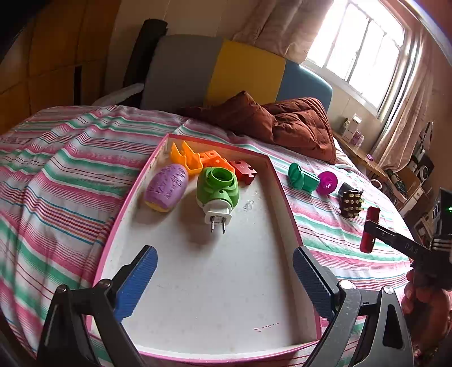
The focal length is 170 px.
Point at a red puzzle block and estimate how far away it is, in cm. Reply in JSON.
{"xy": [242, 169], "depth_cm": 27.9}
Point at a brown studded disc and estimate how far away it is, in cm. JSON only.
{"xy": [351, 204], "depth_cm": 30.7}
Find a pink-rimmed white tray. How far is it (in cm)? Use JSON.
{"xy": [276, 182], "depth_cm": 26.5}
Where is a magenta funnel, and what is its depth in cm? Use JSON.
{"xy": [326, 183], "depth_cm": 34.8}
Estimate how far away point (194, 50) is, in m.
0.695
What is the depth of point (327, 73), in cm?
95.7
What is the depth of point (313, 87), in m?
0.813
